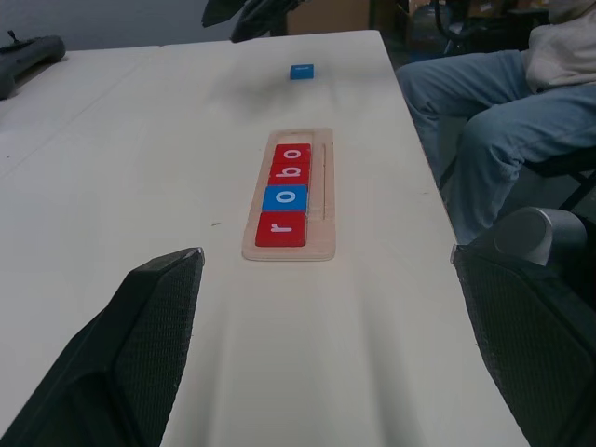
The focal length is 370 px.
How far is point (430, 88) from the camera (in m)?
0.997
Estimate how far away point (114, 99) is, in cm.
44.7
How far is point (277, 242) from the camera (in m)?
0.227
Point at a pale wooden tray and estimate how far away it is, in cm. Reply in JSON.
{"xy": [319, 249], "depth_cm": 22.1}
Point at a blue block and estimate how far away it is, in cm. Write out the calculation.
Position in the image: (282, 197)
Opposite edges: (265, 197), (307, 198)
Size in the image = √((307 − 265)² + (198 − 197)²) = 42 px
Actual size ≈ 2.9 cm
Depth = focal length × actual size / size in the image = 370 × 2.9 / 42 = 25.5 cm
